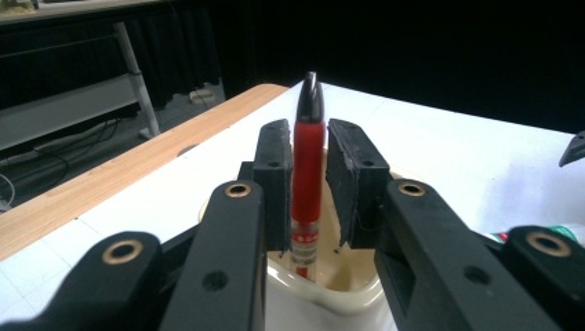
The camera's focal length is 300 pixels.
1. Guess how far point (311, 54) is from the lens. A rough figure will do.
118 centimeters
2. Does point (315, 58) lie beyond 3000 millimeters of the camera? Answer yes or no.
no
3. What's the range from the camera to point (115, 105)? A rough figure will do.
153 centimeters
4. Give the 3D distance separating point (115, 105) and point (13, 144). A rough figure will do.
44 centimeters
